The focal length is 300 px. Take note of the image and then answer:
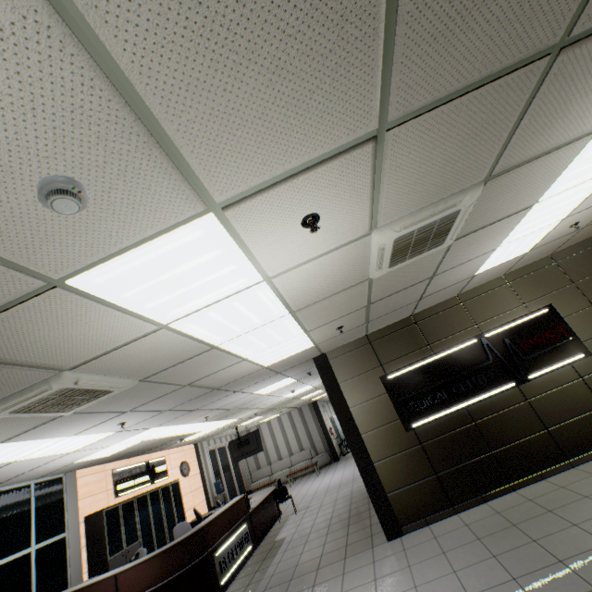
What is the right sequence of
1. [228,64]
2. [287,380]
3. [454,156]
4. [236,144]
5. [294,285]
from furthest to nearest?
[287,380], [294,285], [454,156], [236,144], [228,64]

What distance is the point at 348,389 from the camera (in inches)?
232

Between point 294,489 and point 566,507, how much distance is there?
11403mm

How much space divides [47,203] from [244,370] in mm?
4157

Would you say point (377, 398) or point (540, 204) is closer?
point (540, 204)

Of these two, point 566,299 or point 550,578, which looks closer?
point 550,578

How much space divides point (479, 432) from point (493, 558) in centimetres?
207

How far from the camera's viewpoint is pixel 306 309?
11.6ft

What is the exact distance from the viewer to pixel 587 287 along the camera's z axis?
5.65 metres

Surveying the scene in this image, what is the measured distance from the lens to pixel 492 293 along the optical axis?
5.96 metres

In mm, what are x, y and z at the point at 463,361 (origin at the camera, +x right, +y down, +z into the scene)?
(3175, 1233, 5598)

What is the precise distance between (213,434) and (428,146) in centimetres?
1323

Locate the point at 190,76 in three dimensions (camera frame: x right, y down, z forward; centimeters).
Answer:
(-38, -78, 105)

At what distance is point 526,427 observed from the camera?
5.10 metres

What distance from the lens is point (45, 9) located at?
80 cm

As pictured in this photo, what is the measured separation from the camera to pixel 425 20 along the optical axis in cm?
118

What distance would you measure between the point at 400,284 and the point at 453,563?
3549 mm

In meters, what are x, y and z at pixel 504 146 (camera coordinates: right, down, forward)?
(1.52, -1.09, 2.16)

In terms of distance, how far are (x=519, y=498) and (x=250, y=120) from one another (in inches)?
245

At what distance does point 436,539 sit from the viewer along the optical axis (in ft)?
14.4

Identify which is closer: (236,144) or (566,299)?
(236,144)

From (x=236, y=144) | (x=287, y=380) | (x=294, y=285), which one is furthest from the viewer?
(x=287, y=380)

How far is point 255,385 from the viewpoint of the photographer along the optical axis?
651 centimetres
